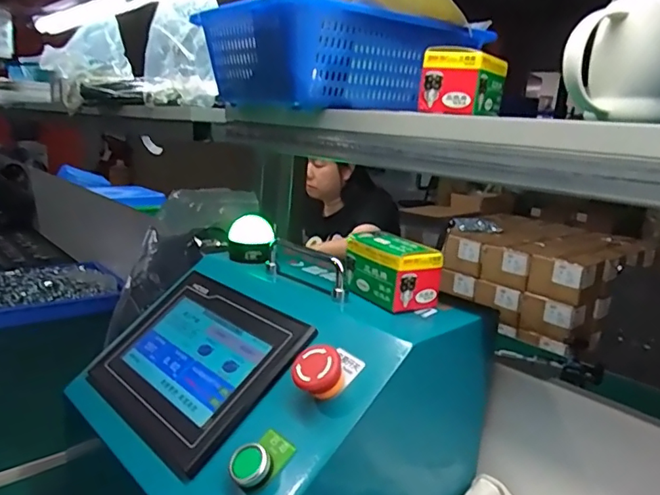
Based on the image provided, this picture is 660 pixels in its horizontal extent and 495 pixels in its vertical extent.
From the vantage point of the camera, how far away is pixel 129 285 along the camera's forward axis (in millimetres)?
863

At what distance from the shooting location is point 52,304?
3.593 feet

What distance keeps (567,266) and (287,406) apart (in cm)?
183.8

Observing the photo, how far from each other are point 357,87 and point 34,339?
2.801ft

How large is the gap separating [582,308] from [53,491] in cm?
192.6

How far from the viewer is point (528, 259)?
2094mm

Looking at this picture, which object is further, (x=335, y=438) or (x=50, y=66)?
(x=50, y=66)

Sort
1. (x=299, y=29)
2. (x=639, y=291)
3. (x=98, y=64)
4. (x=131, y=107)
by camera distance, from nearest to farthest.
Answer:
(x=299, y=29), (x=131, y=107), (x=98, y=64), (x=639, y=291)

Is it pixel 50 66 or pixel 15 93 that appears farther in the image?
pixel 15 93

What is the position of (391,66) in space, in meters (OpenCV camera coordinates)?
(0.062, -0.183, 0.536)

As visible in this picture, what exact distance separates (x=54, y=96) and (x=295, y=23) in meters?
1.29

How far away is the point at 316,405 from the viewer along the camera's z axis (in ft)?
1.29

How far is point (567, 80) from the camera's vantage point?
0.41 meters

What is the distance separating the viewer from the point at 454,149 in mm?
419

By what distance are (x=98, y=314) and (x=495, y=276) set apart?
1.61 m

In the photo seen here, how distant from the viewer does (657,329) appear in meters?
2.00

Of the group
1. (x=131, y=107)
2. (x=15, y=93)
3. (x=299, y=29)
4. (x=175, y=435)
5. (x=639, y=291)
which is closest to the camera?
(x=175, y=435)

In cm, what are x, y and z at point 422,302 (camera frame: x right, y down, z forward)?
(8.2, 4.8, 46.9)

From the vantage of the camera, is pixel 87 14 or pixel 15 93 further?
pixel 87 14

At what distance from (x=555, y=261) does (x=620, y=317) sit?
1.148 feet

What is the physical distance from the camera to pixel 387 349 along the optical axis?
411 mm

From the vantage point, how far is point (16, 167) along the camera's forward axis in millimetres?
1984

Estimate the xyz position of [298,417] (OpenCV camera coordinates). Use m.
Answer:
(-0.024, 0.127, 0.393)
